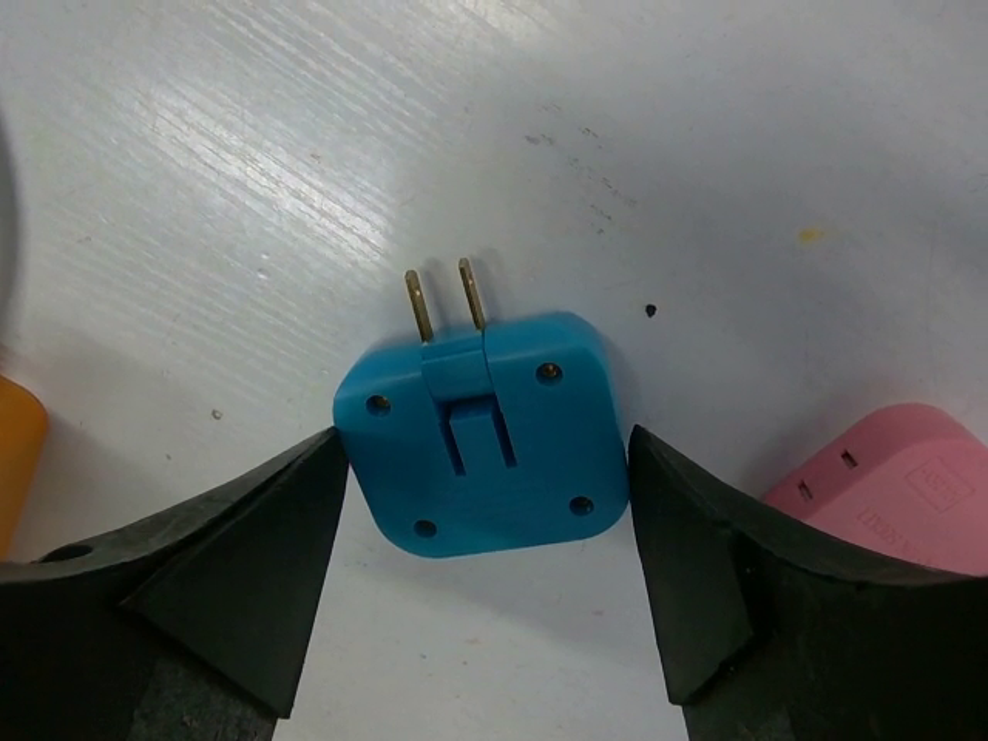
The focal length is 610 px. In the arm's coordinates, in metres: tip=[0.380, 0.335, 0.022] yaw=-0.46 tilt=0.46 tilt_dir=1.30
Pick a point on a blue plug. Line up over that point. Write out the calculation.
Blue plug: pixel (482, 433)
Going straight down, the gripper lands at: (484, 442)
Offset right in the picture ≈ 0.001 m
Offset up in the picture ≈ 0.007 m
Picture right, in the arm's axes = (cos(yaw), sin(yaw)) = (cos(-0.46), sin(-0.46)) = (0.896, -0.444)
Picture up, in the arm's axes = (-sin(yaw), cos(yaw)) = (0.444, 0.896)
Move = offset right × picture right + offset up × picture up = 0.001 × (0.896, -0.444) + 0.007 × (0.444, 0.896) = (0.004, 0.006) m
New position = tip + move = (0.380, 0.335) + (0.004, 0.006) = (0.384, 0.341) m
Distance to move = √(0.004² + 0.006²) = 0.007 m
Lined up to begin with (within 0.02 m)? 0.007 < 0.02, so yes
